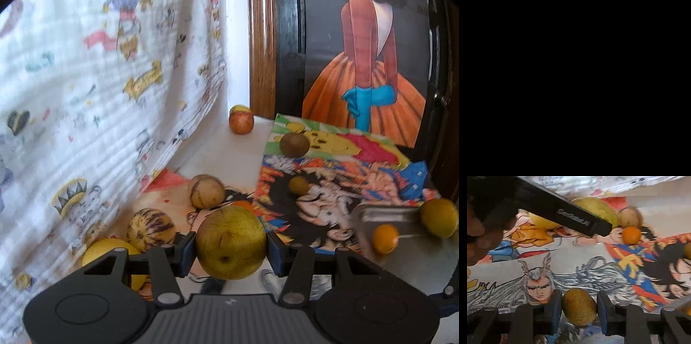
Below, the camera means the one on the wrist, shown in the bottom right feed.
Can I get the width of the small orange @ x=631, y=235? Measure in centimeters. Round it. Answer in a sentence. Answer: From the image, the width of the small orange @ x=631, y=235 is estimated at 3 cm.
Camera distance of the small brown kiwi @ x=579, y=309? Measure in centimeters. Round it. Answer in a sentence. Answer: The distance from the camera to the small brown kiwi @ x=579, y=309 is 13 cm.
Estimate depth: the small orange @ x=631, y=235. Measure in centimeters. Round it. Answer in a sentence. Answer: Relative to the camera, the small orange @ x=631, y=235 sits at a depth of 33 cm.
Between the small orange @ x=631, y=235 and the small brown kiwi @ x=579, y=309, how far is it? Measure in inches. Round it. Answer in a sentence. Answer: The vector from the small brown kiwi @ x=579, y=309 to the small orange @ x=631, y=235 has a length of 9 in.
